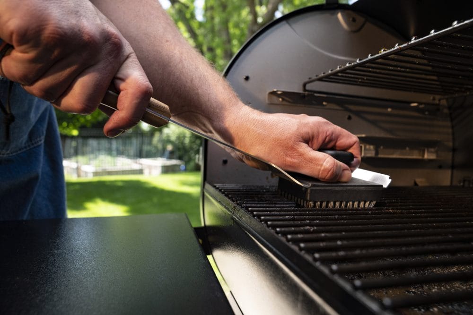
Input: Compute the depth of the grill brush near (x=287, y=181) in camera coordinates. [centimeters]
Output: 50.8
